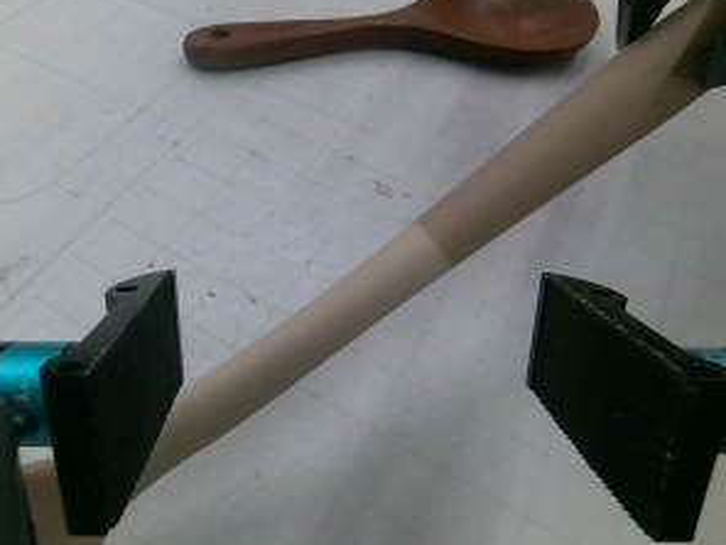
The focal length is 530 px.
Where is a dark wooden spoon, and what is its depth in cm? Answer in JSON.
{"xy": [396, 33], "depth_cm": 26.2}
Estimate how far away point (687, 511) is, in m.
0.070
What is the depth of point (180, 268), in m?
0.190
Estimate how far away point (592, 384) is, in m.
0.086
